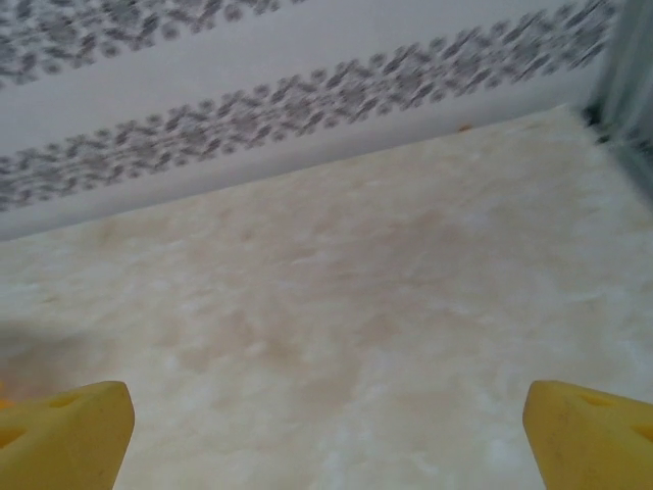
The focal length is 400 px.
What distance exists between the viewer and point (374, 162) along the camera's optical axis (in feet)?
1.485

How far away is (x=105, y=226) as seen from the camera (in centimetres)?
48.9

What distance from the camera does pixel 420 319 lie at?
0.332 meters

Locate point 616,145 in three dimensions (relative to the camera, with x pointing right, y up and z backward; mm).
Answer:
(298, 107, -407)

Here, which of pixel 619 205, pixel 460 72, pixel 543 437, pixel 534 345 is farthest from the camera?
pixel 460 72

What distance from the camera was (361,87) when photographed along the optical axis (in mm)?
415

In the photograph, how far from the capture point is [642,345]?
0.284 meters

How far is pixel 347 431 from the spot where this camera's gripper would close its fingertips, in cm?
22.4

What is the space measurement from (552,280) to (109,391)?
1.100 ft

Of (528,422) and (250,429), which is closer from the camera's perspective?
(528,422)

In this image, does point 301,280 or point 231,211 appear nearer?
point 301,280

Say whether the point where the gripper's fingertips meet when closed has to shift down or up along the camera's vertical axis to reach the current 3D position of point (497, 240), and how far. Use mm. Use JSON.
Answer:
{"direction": "up", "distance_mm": 43}

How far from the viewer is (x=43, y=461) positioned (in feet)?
0.215

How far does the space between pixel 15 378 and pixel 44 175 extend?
0.729 ft

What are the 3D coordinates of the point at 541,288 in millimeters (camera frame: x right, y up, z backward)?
(175, -32, -325)

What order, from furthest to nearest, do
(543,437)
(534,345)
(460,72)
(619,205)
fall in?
(460,72)
(619,205)
(534,345)
(543,437)

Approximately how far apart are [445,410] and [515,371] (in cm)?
6.0

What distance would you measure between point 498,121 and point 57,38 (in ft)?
1.452

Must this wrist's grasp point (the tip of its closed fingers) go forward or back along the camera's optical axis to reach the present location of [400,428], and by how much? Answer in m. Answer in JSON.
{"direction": "forward", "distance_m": 0.194}

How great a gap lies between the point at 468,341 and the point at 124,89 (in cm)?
39.0

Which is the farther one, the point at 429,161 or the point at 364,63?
the point at 429,161

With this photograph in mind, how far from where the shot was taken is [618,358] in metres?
0.283

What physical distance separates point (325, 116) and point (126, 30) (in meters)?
0.202

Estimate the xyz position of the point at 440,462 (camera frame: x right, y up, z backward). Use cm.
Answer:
(7.7, -14.4, -26.9)

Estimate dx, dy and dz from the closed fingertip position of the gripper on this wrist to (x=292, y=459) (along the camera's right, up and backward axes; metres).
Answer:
(-0.026, -0.118, -0.197)

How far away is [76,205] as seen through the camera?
493 millimetres

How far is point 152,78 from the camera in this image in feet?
1.258
